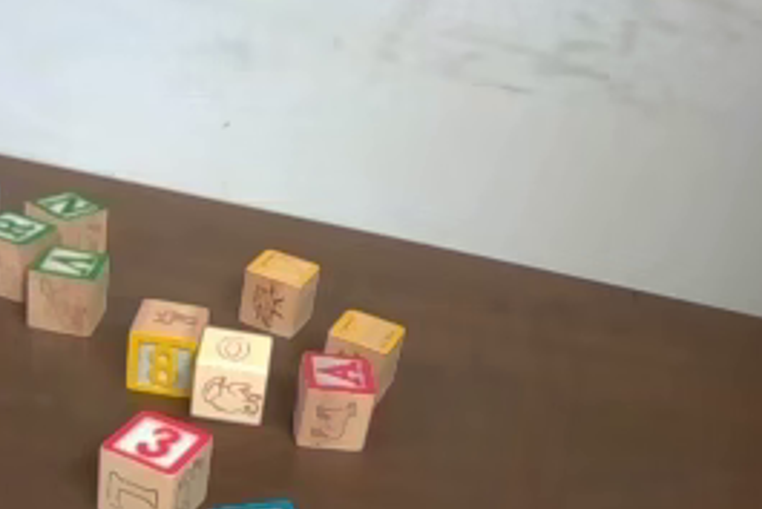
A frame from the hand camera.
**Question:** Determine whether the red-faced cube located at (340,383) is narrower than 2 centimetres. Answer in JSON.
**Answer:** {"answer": false}

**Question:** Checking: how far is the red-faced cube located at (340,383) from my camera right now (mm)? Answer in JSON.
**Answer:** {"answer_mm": 400}

